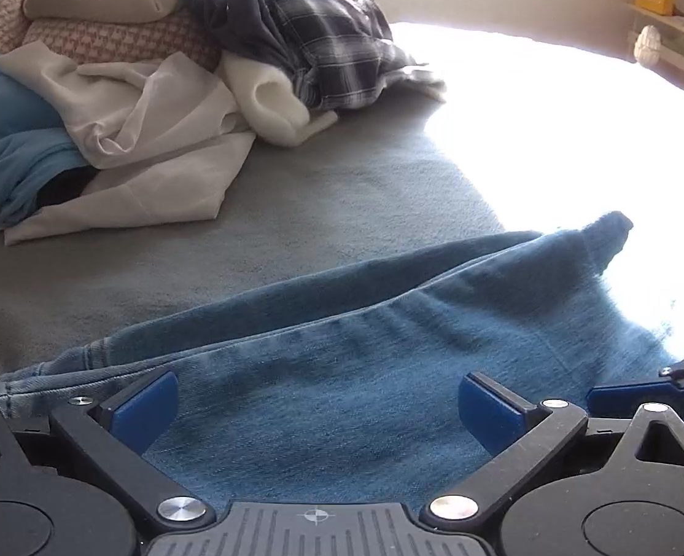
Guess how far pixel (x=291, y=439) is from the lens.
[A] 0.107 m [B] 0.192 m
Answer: [B] 0.192 m
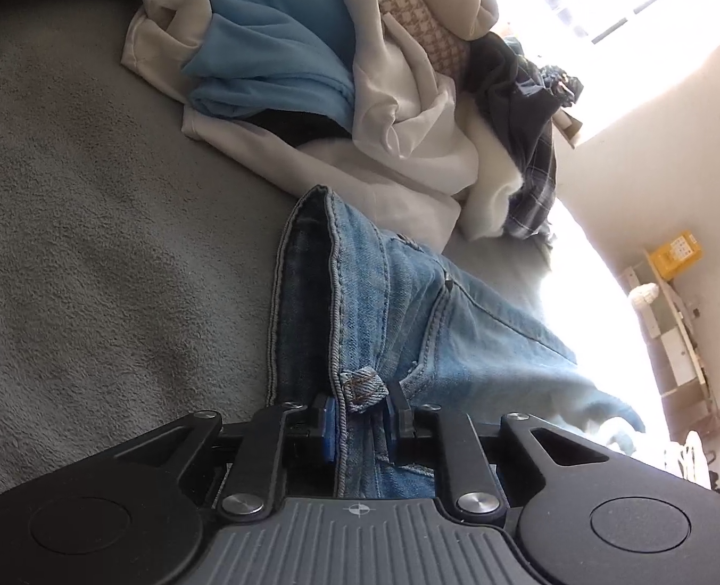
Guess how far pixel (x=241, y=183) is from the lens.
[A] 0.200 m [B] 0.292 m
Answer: [A] 0.200 m
